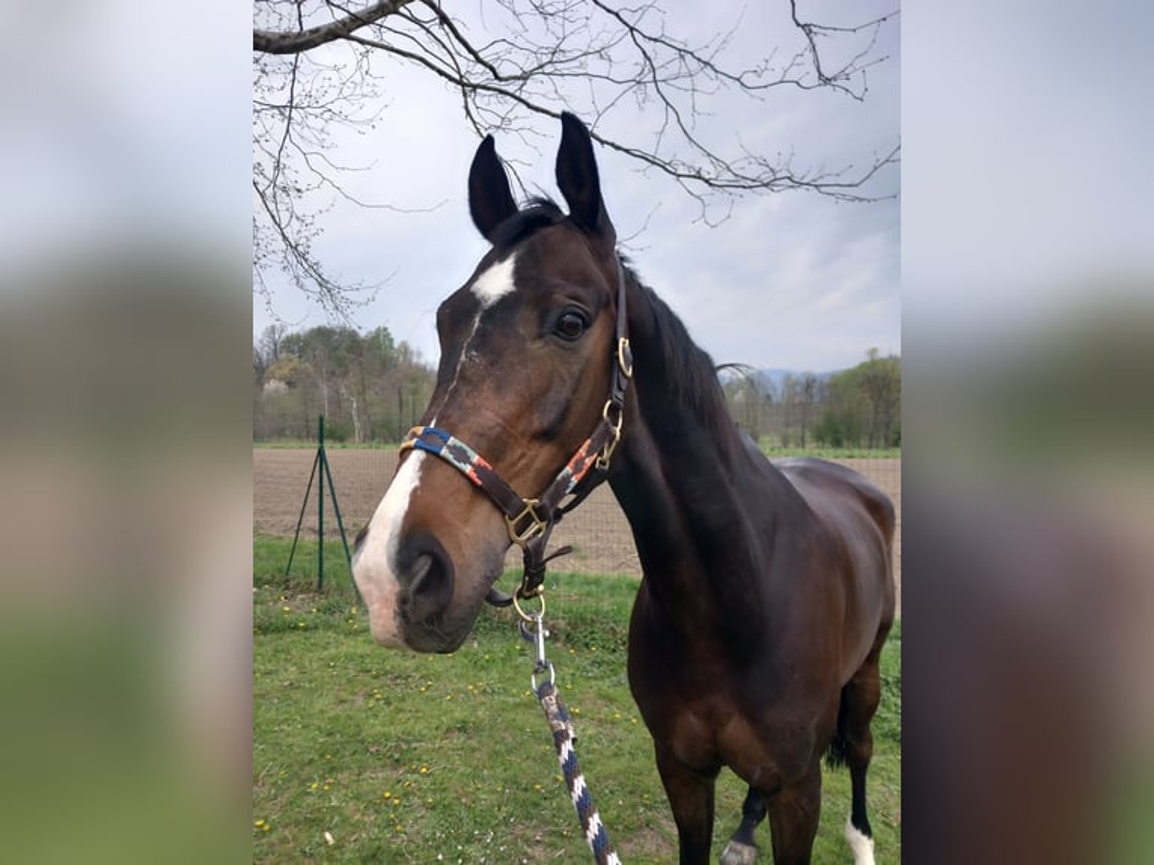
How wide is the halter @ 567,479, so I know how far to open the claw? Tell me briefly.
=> Probably around 28.1 centimeters.
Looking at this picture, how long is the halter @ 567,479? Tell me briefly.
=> 54.0 centimeters end to end.
